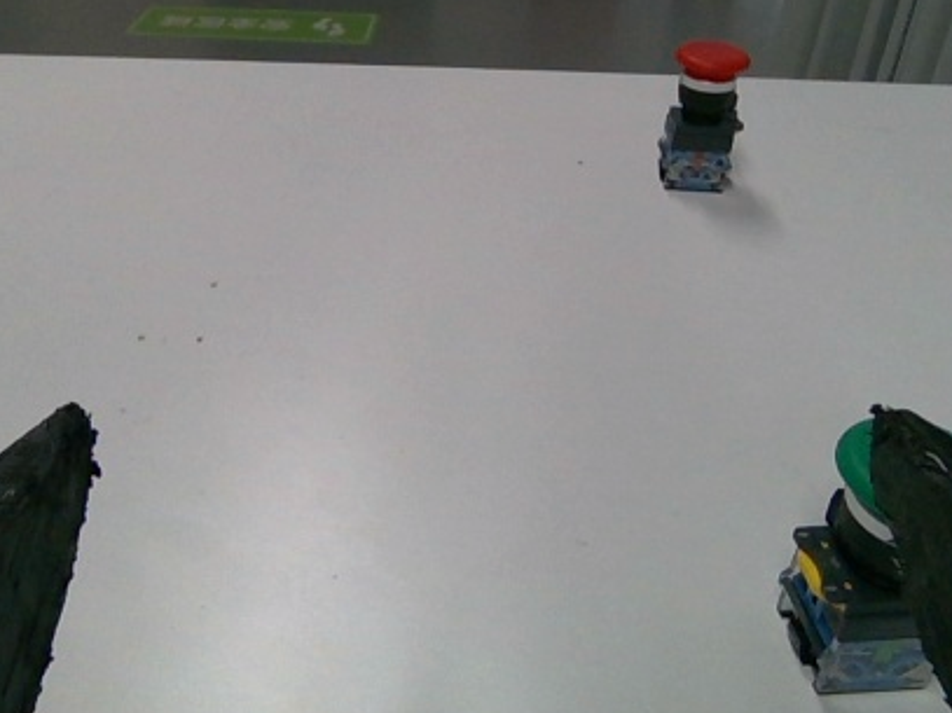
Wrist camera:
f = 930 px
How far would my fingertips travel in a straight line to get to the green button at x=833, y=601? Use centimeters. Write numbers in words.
eighteen centimetres

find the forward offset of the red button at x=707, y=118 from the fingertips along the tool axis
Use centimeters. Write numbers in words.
thirty-seven centimetres

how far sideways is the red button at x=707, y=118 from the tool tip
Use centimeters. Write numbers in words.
right: fifteen centimetres

